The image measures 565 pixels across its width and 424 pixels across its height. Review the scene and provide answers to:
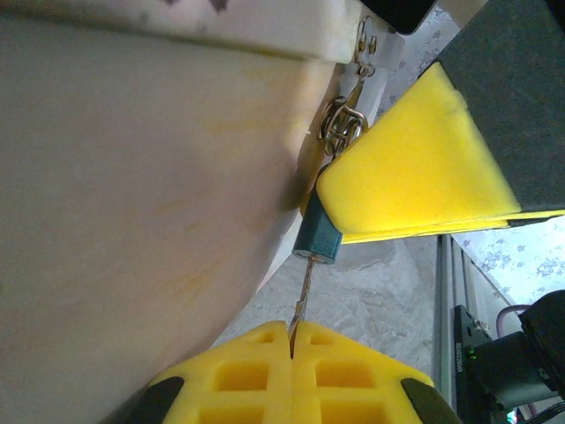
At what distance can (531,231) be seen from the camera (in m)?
0.58

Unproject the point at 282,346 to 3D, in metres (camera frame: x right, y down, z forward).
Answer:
(0.000, 0.029, 0.076)

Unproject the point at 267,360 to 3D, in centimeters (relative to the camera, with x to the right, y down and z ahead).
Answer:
(-0.3, 3.0, 7.1)

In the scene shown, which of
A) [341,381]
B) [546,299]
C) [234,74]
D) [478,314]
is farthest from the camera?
[478,314]

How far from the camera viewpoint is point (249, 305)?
224 millimetres

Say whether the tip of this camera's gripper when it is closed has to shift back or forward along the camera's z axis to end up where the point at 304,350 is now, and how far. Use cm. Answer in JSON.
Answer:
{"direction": "back", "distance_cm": 1.9}

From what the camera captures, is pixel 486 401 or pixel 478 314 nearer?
pixel 486 401

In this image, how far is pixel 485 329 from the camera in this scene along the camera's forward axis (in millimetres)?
457

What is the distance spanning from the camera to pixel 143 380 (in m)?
0.07

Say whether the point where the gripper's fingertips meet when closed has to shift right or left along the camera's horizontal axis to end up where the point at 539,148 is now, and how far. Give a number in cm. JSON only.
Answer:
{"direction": "right", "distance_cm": 4.0}

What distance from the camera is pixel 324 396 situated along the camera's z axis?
0.06 metres

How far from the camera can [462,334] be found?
0.39 m

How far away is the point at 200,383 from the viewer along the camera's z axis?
0.06 meters

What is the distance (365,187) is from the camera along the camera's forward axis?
7.6 cm

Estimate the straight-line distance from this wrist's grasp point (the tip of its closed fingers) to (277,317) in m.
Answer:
0.15

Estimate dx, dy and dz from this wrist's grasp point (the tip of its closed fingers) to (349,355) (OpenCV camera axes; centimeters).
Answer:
(1.2, -0.5, -2.1)

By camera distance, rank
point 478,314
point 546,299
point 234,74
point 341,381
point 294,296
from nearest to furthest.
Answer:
point 234,74
point 341,381
point 294,296
point 546,299
point 478,314

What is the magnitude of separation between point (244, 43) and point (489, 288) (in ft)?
2.25

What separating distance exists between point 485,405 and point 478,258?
371 millimetres

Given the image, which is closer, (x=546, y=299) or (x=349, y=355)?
(x=349, y=355)

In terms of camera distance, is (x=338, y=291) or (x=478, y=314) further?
(x=478, y=314)

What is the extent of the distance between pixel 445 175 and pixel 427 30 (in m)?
0.55

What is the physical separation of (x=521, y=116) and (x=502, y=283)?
2.264 ft

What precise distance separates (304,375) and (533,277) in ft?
2.28

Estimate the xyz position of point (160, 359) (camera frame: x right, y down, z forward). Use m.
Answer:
(-0.024, 0.029, 0.068)

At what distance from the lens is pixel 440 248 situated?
22.68 inches
